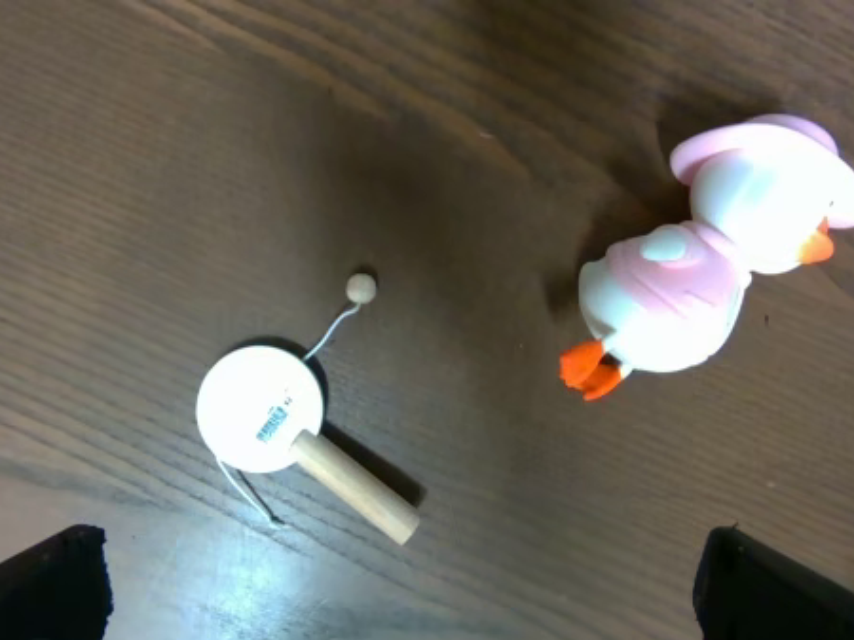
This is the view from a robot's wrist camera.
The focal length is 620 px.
Which side of the pink-and-white toy located at (761, 169), left or right, should a spoon go if it must sit between the pink-and-white toy located at (761, 169) and the wooden handle located at (327, 464) in the picture? Answer: Left
Seen from the reverse side of a transparent slide of this photo, which side of the pink-and-white toy located at (761, 169) is the wooden handle located at (327, 464) on: right or left? Answer: Right
